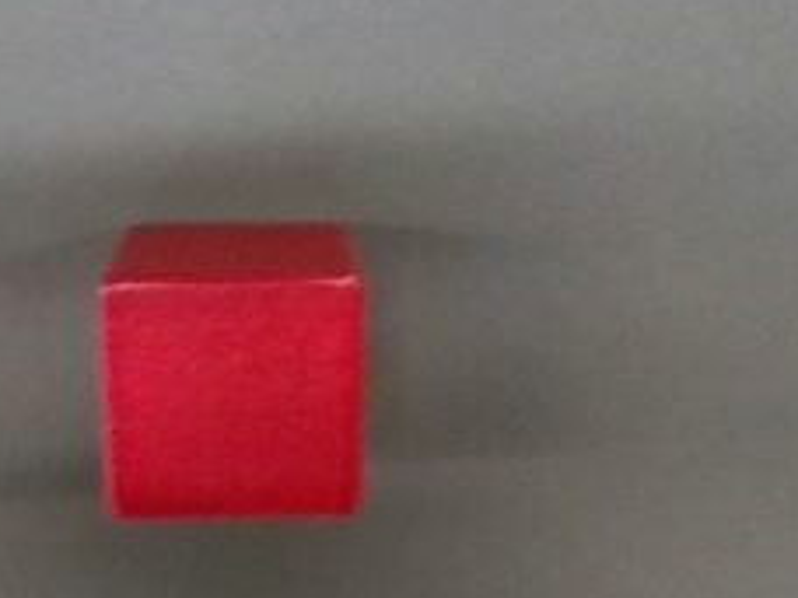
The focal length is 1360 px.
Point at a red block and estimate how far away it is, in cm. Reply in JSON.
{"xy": [229, 319], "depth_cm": 24.9}
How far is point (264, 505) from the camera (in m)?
0.257
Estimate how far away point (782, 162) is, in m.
0.297
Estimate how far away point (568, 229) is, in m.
0.299
